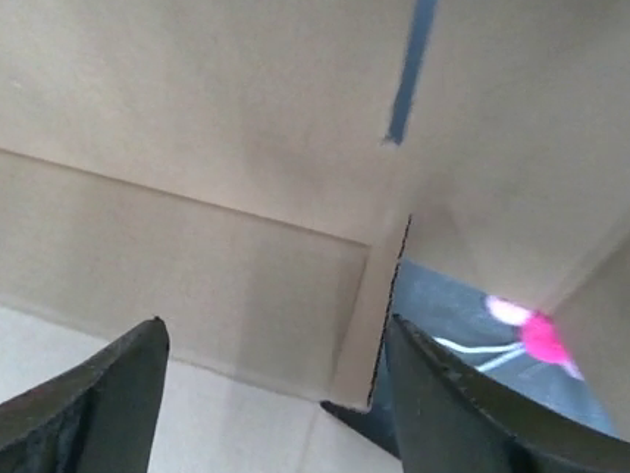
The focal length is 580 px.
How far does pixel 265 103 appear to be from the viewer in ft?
0.511

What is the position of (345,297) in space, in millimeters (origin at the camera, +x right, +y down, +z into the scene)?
(11, 22, 212)

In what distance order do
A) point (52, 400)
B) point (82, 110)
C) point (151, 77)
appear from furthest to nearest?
1. point (82, 110)
2. point (151, 77)
3. point (52, 400)

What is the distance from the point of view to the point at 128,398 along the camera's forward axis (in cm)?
11.1

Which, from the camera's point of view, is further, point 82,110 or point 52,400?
point 82,110

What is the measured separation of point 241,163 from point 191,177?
0.090 feet

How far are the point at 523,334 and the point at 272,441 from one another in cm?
9.9

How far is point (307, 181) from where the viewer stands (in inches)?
7.24

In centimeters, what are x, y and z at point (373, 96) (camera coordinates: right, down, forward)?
(1.4, -3.4, 14.2)

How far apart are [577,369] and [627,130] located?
92 mm

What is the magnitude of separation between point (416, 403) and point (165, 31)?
4.15 inches

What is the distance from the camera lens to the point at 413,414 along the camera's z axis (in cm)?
12.1

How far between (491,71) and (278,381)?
0.441ft

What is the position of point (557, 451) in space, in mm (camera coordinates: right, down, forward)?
(30, 27, 71)

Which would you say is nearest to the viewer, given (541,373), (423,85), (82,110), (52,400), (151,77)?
(52,400)

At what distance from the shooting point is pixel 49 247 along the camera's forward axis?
225 millimetres

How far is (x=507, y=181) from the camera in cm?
15.6

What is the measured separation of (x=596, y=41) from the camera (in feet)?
0.369

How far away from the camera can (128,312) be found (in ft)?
0.722

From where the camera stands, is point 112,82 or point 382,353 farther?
point 382,353

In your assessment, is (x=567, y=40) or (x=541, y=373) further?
(x=541, y=373)

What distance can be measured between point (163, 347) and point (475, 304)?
0.115 m

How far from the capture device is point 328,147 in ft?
0.541
